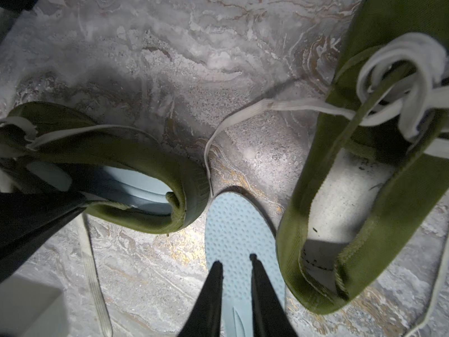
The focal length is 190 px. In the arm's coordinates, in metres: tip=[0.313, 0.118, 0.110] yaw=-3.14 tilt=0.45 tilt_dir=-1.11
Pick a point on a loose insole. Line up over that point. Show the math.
Loose insole: pixel (236, 227)
Spot straight below the gripper: (259, 213)
Offset right in the picture ≈ -0.024 m
Offset up in the picture ≈ -0.017 m
Picture right, in the arm's axes = (cos(yaw), sin(yaw)) = (cos(-3.14), sin(-3.14)) = (-1.000, -0.002)
Picture up, in the arm's axes = (-sin(yaw), cos(yaw)) = (0.002, -1.000)
Move = offset right × picture right + offset up × picture up = -0.024 × (-1.000, -0.002) + (-0.017) × (0.002, -1.000) = (0.024, 0.017) m
Goal = tip + move = (0.313, 0.118) + (0.024, 0.017) = (0.337, 0.135) m
Length of the move = √(0.024² + 0.017²) = 0.029 m
Already lined up (within 0.02 m)? 0.029 ≥ 0.02, so no
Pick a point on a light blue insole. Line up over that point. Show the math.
Light blue insole: pixel (140, 186)
Spot straight below the gripper: (259, 213)
Offset right in the picture ≈ -0.120 m
Offset up in the picture ≈ 0.022 m
Picture right, in the arm's axes = (cos(yaw), sin(yaw)) = (cos(-3.14), sin(-3.14)) = (-1.000, -0.002)
Picture up, in the arm's axes = (-sin(yaw), cos(yaw)) = (0.002, -1.000)
Move = offset right × picture right + offset up × picture up = -0.120 × (-1.000, -0.002) + 0.022 × (0.002, -1.000) = (0.120, -0.022) m
Goal = tip + move = (0.313, 0.118) + (0.120, -0.022) = (0.433, 0.096) m
Length of the move = √(0.120² + (-0.022)²) = 0.122 m
Already lined up (within 0.02 m)? 0.122 ≥ 0.02, so no
